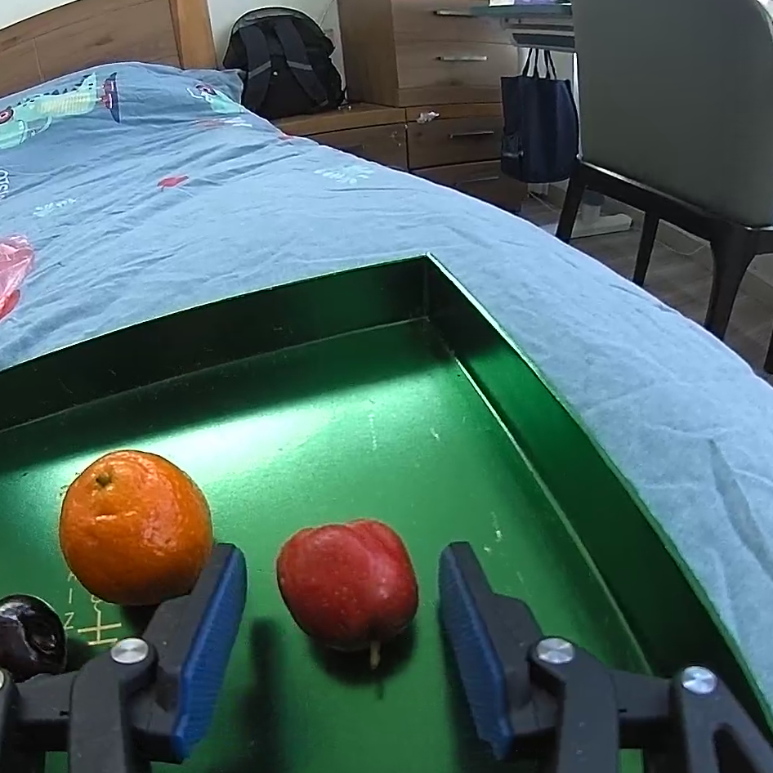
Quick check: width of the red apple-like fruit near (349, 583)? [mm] The red apple-like fruit near (349, 583): about 35 mm.
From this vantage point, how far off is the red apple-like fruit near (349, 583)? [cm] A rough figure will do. Roughly 11 cm from the viewpoint.
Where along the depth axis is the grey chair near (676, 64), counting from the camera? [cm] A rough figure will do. Looks like 49 cm.
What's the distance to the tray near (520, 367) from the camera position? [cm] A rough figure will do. Approximately 15 cm.
